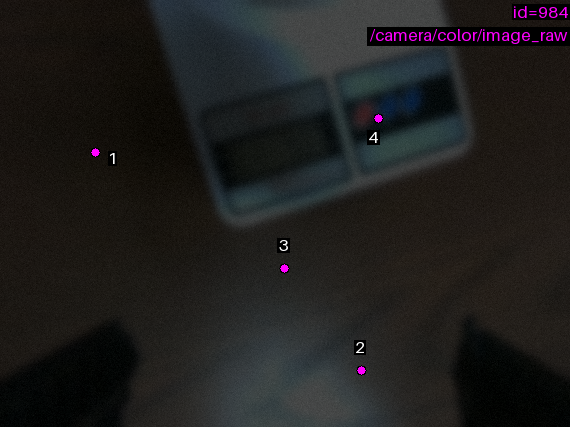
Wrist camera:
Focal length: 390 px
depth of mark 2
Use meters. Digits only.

0.222

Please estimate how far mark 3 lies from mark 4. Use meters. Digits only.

0.098

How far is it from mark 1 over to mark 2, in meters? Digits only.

0.191

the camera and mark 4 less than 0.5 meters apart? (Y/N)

Y

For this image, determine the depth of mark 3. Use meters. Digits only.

0.218

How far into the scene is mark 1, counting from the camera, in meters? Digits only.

0.206

